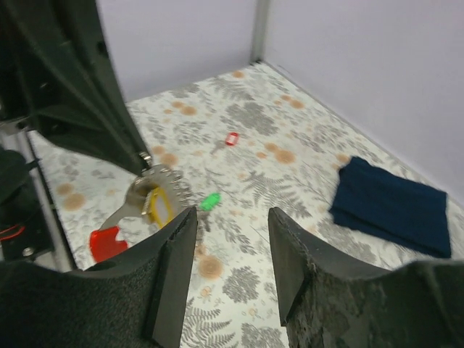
Roughly how far is the folded dark blue cloth at x=388, y=202 from the green-headed key at x=210, y=201 in the actual scene? A rough figure will do. 36 cm
What is the maximum extent of the folded dark blue cloth at x=388, y=202? A rough figure will do. 22 cm
Who is nearer to the camera, the yellow-headed key at x=157, y=206 or the green-headed key at x=210, y=201? the yellow-headed key
